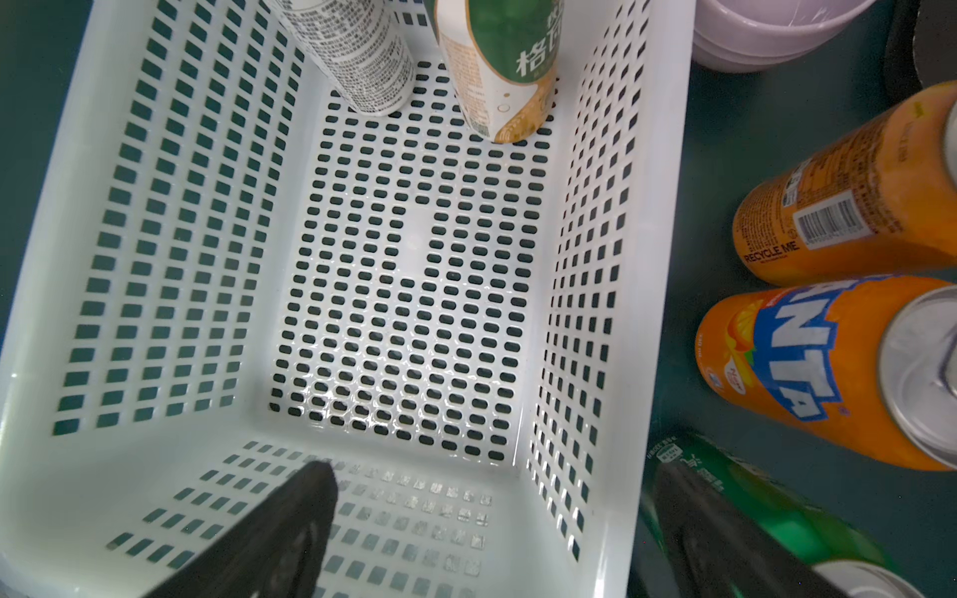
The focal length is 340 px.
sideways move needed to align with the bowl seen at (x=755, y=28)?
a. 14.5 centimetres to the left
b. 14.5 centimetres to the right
b. 14.5 centimetres to the right
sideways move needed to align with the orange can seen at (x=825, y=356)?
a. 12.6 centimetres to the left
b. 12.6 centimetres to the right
b. 12.6 centimetres to the right
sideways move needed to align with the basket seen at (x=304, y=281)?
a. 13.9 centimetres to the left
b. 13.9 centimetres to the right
a. 13.9 centimetres to the left
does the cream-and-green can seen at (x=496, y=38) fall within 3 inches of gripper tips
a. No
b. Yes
a. No
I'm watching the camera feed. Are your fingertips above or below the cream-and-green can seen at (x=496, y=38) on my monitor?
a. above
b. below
b. below
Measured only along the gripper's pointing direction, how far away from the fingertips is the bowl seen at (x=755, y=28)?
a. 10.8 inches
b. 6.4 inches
b. 6.4 inches
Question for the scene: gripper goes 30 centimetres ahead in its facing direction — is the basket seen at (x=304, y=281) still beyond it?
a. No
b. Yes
a. No
